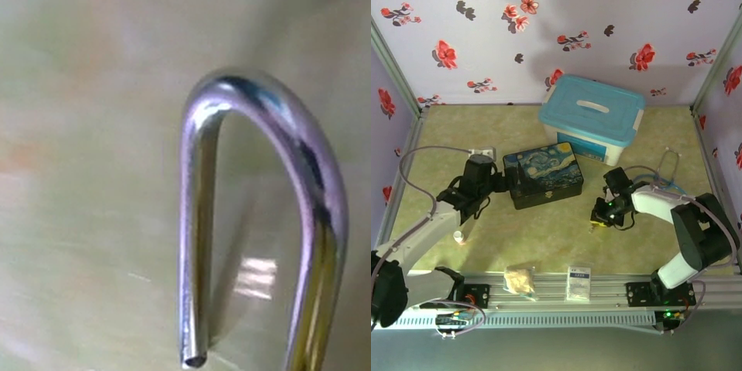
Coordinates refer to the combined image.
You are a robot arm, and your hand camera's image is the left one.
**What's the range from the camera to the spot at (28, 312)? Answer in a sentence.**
The distance from the camera to the spot at (28, 312) is 0.114 m.

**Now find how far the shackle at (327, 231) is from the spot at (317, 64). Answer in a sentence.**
A straight line from the spot at (317, 64) to the shackle at (327, 231) would be 0.018 m long.

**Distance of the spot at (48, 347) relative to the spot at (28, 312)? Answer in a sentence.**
Measured point to point, the spot at (28, 312) and the spot at (48, 347) are 0.008 m apart.

